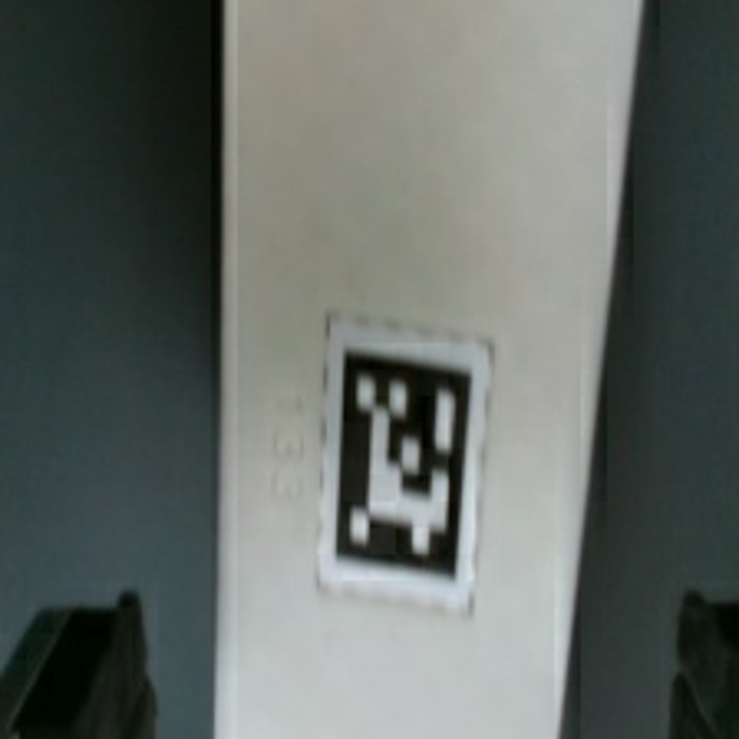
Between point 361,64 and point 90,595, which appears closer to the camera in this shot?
point 361,64

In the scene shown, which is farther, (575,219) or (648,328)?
(648,328)

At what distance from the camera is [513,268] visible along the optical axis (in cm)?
7.9

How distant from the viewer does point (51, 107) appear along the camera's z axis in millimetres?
105

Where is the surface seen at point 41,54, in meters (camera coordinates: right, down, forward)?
(-0.067, -0.035, 0.104)

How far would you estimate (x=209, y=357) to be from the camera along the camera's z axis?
0.11m

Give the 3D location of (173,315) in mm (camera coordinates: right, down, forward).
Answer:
(-43, -6, 111)

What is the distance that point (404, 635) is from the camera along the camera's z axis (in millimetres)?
86

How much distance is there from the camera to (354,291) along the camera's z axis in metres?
0.08

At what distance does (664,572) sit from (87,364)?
13.0 centimetres

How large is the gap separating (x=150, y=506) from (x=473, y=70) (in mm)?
88

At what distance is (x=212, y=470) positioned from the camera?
4.56 inches

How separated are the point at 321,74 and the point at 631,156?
2.65 inches

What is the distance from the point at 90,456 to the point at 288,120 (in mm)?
72

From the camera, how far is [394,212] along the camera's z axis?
0.254 feet

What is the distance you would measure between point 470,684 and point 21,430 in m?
0.10

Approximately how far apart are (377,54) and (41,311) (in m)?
0.08

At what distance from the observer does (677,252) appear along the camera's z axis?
10.9 cm

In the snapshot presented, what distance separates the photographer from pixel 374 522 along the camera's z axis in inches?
3.31

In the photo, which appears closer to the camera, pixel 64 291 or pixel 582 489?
pixel 582 489

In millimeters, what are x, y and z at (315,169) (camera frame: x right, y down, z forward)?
(-9, -16, 77)
